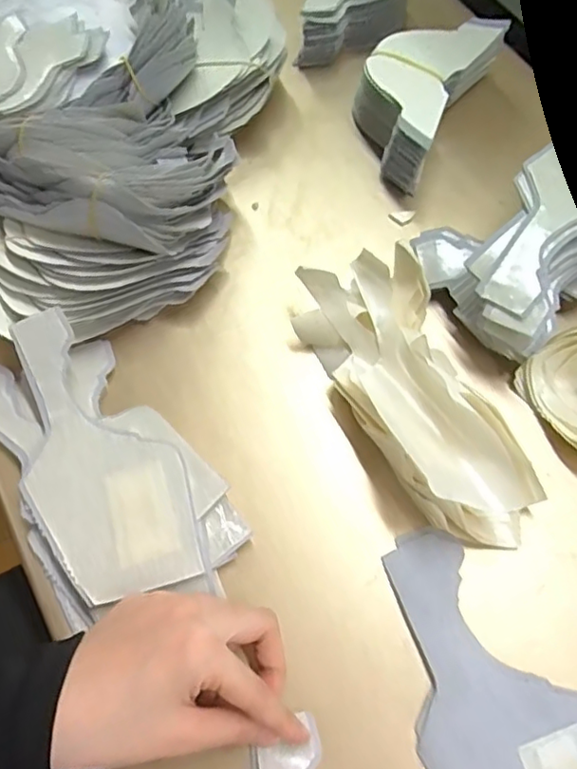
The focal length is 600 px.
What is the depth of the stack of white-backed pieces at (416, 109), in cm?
47.5
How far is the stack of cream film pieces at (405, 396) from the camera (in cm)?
37.2
